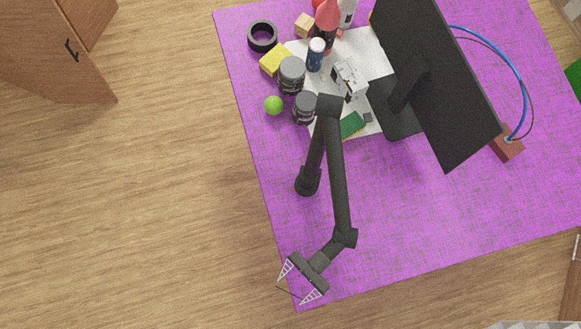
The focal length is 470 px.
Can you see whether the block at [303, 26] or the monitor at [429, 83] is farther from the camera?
block

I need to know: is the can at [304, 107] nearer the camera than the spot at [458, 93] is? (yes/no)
no

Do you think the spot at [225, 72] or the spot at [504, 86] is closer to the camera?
spot at [504, 86]

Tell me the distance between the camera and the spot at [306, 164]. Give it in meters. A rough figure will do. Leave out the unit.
1.3

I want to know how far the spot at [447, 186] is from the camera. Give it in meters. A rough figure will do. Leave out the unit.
1.5

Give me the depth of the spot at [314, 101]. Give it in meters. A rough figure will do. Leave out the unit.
1.4

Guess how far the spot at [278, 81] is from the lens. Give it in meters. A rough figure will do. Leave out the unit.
1.5

